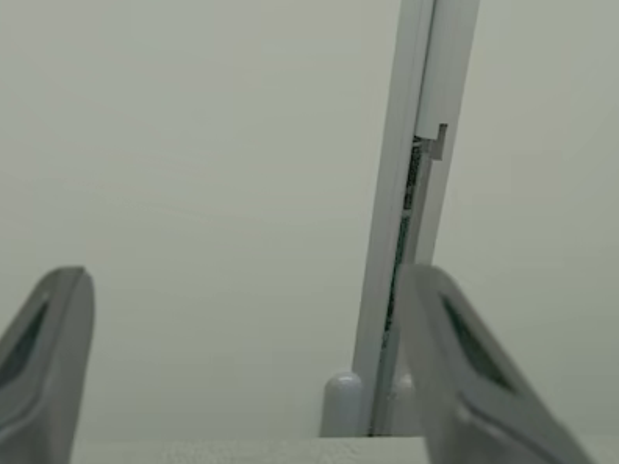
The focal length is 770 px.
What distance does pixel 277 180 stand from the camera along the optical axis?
0.699m

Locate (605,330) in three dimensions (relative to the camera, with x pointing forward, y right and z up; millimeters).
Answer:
(830, 307, -103)

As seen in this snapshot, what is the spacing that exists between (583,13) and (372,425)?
1.484 feet

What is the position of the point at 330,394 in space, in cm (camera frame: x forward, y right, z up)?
(78.1, 2.0, -16.3)

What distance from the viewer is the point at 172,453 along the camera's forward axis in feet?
1.394

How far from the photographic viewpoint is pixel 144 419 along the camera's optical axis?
2.452 ft

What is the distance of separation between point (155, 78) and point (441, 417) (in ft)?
1.964

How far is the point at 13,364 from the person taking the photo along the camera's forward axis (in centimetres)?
8.6

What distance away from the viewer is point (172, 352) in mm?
732

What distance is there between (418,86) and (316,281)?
0.206 m

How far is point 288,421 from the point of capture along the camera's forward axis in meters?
0.782

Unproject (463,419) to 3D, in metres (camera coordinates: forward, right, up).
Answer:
(0.079, 0.015, -0.019)

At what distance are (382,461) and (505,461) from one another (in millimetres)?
371

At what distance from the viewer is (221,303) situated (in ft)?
2.384

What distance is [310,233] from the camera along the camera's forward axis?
72.3 cm

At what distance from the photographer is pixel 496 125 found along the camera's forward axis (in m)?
0.728
